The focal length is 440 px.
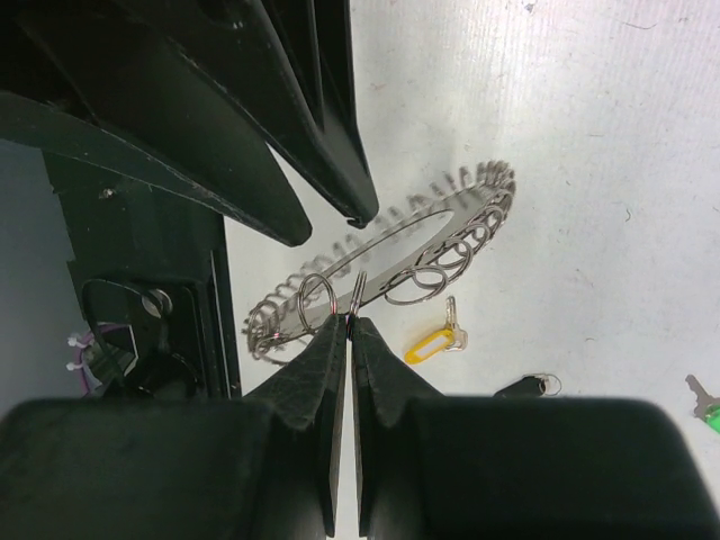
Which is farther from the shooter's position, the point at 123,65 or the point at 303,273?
the point at 303,273

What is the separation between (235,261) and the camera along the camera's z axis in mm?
389

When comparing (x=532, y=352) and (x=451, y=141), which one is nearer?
(x=451, y=141)

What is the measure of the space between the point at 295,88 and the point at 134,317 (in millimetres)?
396

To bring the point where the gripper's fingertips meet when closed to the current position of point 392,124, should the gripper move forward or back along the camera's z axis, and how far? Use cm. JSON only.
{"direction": "forward", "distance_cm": 17.3}

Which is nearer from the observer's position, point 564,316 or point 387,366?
point 387,366

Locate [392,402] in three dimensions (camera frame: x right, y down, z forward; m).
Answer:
(0.006, 0.023, 0.075)

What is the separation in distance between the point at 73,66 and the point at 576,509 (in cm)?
10.8

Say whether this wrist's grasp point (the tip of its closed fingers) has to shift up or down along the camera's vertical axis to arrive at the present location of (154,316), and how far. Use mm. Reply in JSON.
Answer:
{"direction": "down", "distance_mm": 27}

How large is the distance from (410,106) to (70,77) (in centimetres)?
26.0

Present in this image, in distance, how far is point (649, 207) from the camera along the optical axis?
31.9 centimetres

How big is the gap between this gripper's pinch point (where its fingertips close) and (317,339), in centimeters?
3.3

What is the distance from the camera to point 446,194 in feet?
1.107

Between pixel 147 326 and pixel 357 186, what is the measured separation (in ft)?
1.208

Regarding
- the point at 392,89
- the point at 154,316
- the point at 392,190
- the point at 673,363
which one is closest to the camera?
the point at 392,89

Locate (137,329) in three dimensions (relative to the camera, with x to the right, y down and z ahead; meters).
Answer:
(-0.214, 0.059, 0.429)

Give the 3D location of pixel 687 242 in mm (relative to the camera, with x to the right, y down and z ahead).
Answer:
(245, -19, 325)

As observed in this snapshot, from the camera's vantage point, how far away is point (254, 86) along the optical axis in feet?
0.290

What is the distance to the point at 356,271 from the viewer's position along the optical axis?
1.230 feet

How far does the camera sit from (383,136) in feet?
1.074

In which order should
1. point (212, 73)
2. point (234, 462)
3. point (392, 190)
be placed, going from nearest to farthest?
point (234, 462) < point (212, 73) < point (392, 190)

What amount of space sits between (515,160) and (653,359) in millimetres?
209

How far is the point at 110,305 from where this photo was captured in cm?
42.5

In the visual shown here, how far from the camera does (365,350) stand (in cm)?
10.8

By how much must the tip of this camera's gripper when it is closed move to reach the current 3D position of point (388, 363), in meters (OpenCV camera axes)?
(0.010, 0.002, -0.051)

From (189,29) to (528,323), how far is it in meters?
0.353

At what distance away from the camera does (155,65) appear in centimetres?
10.8
